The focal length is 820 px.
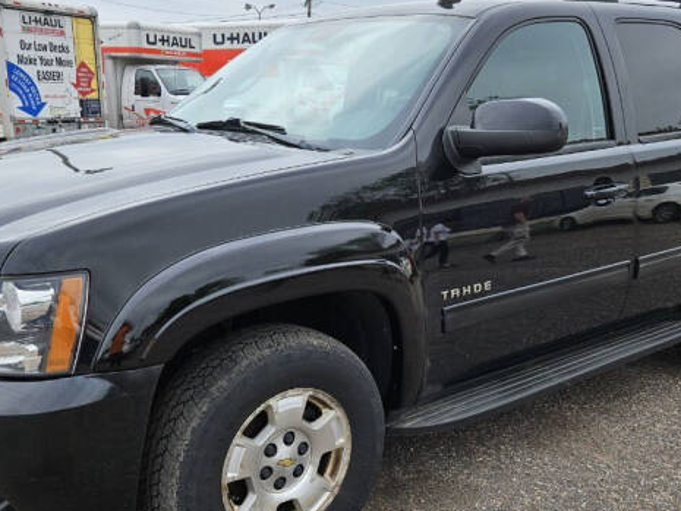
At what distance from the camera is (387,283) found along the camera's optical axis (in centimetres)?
251

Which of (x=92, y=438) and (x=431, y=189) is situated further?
(x=431, y=189)

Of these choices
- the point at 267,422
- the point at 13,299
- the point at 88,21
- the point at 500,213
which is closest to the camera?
the point at 13,299

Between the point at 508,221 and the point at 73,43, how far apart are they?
15.0m

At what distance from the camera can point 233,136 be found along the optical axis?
302 centimetres

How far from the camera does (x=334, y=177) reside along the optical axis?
248 cm

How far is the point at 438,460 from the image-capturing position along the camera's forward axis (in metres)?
3.29

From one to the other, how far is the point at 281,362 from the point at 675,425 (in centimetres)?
218

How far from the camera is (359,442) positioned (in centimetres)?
254

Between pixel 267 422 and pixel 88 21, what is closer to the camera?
pixel 267 422

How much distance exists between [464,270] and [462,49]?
2.54 ft

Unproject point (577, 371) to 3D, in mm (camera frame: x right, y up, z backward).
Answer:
(938, -457, -3211)

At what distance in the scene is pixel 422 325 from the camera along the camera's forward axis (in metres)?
2.66

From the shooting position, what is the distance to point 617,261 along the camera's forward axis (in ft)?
11.0

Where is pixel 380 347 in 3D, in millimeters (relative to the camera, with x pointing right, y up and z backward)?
(130, -302, -2677)

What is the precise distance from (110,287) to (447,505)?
1530 mm

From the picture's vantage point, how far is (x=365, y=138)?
8.94 feet

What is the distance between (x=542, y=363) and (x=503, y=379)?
0.26m

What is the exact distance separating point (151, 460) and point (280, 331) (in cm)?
51

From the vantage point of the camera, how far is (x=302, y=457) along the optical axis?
245 cm

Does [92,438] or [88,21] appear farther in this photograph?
[88,21]

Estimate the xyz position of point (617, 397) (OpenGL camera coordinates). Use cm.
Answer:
(135, -69, -395)

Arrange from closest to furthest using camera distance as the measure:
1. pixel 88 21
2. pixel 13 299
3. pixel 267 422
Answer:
1. pixel 13 299
2. pixel 267 422
3. pixel 88 21
